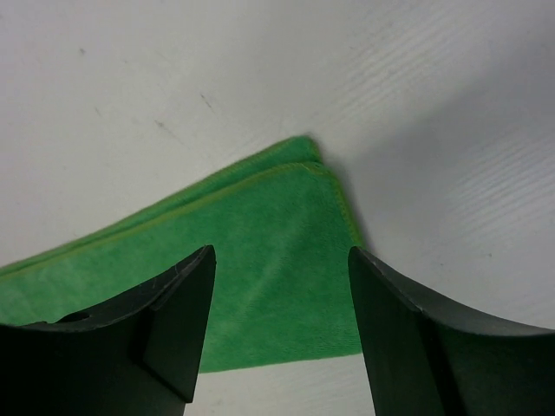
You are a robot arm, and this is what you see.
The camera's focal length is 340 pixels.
- gap fingertips the green towel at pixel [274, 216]: 8.3 centimetres
